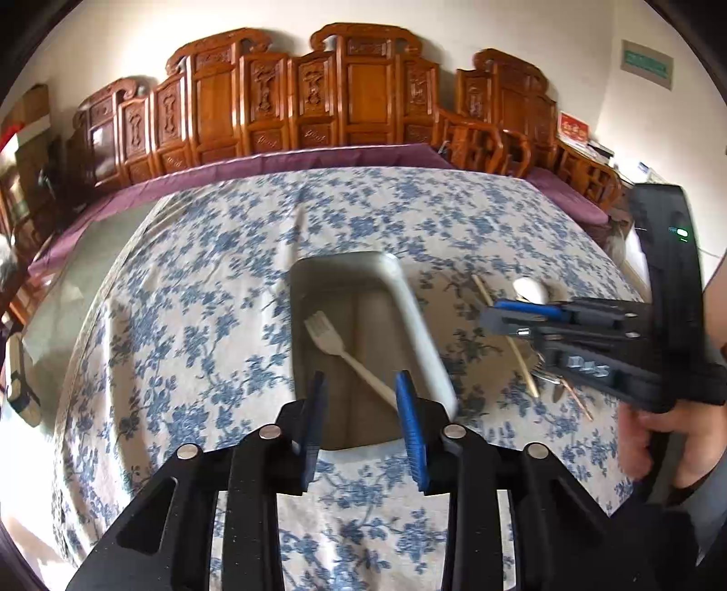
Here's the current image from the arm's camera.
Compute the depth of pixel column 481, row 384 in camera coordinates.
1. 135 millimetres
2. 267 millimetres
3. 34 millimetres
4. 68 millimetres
2. 267 millimetres
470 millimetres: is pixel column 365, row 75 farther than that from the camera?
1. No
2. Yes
2. Yes
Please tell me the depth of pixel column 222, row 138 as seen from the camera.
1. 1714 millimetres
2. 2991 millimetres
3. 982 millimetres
3. 982 millimetres
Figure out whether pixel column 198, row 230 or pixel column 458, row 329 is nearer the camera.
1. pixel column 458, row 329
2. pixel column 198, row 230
1. pixel column 458, row 329
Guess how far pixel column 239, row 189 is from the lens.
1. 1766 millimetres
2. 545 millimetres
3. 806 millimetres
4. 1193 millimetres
2. 545 millimetres
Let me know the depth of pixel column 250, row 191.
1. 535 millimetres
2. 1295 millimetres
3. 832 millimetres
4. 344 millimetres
1. 535 millimetres
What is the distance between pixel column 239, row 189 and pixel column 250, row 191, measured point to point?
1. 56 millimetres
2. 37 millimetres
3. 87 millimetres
2. 37 millimetres
